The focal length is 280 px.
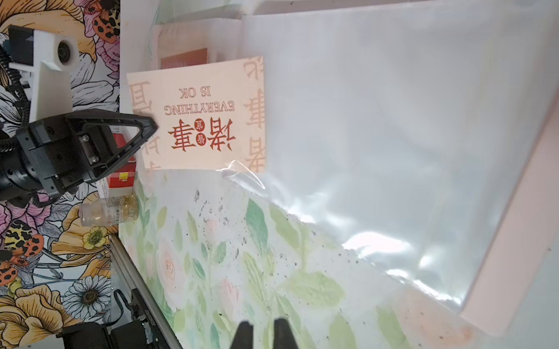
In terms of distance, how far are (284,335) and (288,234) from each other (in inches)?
6.62

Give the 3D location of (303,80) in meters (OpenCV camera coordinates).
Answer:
(0.017, -0.067, 0.214)

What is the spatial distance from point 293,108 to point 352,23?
6.9 cm

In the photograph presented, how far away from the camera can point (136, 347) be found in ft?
1.571

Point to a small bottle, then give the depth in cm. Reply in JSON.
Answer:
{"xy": [109, 210], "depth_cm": 50.6}

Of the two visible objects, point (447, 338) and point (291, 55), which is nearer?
point (447, 338)

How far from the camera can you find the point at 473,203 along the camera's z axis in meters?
0.151

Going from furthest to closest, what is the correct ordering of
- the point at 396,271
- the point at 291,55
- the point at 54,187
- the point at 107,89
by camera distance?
the point at 107,89 > the point at 54,187 > the point at 291,55 > the point at 396,271

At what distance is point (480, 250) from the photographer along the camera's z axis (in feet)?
0.500

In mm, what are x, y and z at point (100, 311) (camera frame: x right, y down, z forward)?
(-504, 359, 746)

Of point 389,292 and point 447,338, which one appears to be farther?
point 389,292

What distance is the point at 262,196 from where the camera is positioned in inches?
10.29

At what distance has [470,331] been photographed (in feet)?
0.523

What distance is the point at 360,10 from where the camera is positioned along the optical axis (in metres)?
0.183

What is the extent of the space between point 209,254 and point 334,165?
22.9 cm

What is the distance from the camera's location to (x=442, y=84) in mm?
153

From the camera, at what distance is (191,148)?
0.928ft

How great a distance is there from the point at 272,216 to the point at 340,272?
0.079 meters

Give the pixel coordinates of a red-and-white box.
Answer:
(123, 170)
